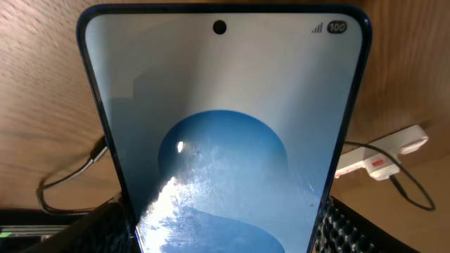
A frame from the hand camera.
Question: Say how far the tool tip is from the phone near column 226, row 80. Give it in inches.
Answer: 2.2

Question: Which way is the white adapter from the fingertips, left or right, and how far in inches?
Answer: right 11.6

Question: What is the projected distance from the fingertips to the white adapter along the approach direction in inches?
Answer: 10.2

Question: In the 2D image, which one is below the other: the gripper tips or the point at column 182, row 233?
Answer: the point at column 182, row 233

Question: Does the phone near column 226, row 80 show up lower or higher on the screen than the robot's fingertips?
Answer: higher

